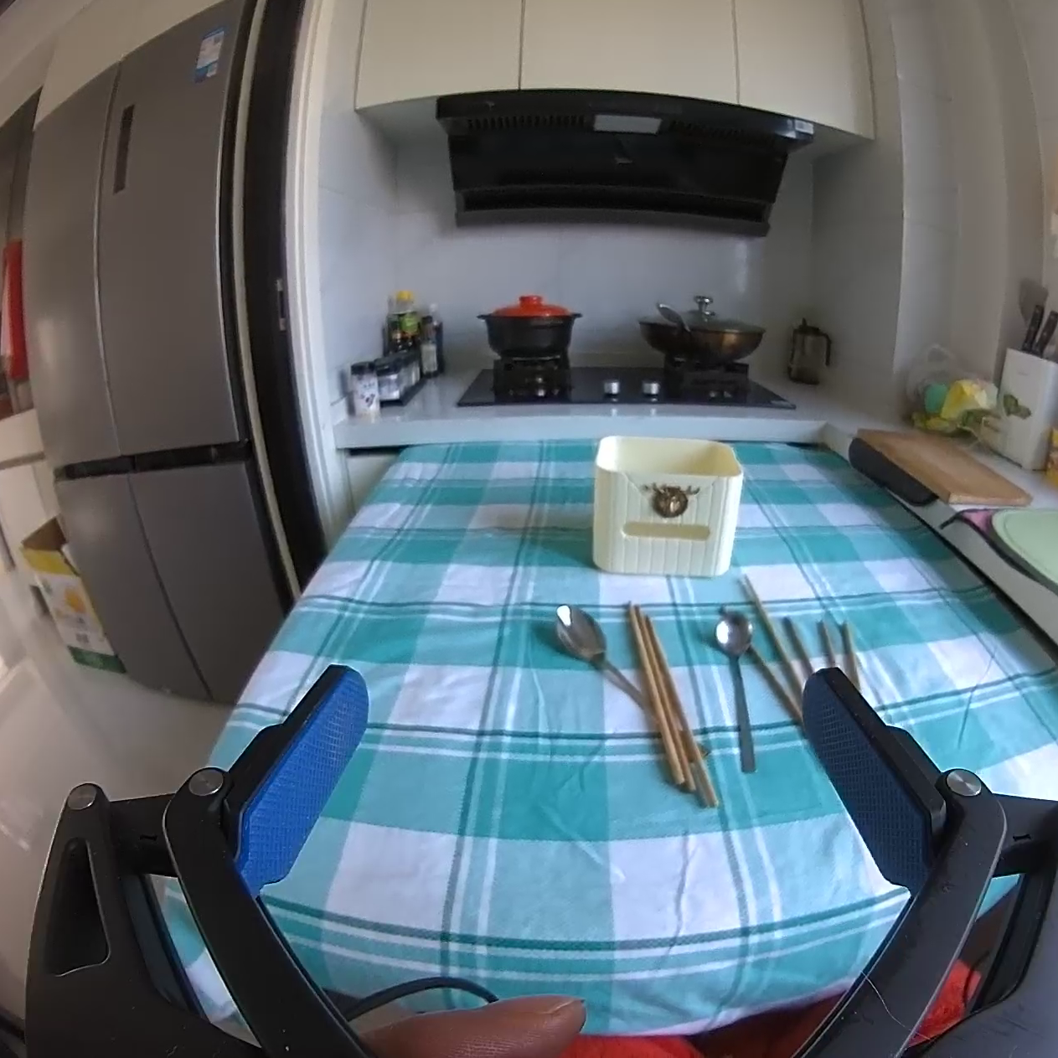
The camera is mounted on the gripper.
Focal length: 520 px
Input: Tell me if the cream utensil holder seen at 668,496 would slide into a 3 in opening without touching the sides.
Output: nope
Input: Find the distance between the fridge seen at 147,541 and the cream utensil holder seen at 668,496. Reply in plain English.
Output: Straight line: 50.6 in.
Input: Camera-to-fridge range? Reply in plain English.
Output: Depth: 38.6 in.
Input: what is distance of the small spoon seen at 734,628 to the camera
Reply in plain English.
Output: Its depth is about 18.9 in.
